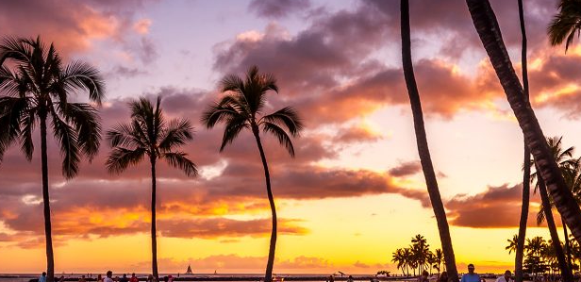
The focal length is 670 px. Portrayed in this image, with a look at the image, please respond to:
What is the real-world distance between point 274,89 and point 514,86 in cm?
2565

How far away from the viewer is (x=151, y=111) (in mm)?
39938

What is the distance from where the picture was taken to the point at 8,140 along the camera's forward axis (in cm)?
2644

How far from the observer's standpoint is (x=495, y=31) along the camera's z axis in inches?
400

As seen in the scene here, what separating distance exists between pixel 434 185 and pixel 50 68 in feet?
52.9

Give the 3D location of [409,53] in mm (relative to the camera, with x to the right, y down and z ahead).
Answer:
(3408, -2503, 18747)

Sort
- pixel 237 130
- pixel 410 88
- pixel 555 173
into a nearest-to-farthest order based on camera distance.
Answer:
1. pixel 555 173
2. pixel 410 88
3. pixel 237 130

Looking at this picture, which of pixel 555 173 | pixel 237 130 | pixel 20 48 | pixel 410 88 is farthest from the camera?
pixel 237 130

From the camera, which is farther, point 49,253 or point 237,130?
point 237,130

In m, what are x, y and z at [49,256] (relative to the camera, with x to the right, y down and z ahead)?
(-9.26, 4.43, 26.60)

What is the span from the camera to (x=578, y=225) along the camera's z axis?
8.57 meters

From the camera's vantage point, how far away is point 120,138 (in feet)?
132

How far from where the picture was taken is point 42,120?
1039 inches

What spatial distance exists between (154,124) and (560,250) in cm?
2372

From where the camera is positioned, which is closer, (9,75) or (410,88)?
(410,88)

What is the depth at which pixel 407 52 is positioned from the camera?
18812mm

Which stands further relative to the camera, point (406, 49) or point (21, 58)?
point (21, 58)

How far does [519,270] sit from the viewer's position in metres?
24.3

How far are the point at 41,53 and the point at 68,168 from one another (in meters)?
4.65

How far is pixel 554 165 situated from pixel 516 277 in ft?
53.7

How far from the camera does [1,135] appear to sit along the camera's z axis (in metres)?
26.2

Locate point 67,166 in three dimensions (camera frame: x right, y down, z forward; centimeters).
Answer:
(-887, 101, 2738)

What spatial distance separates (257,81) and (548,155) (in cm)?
2609
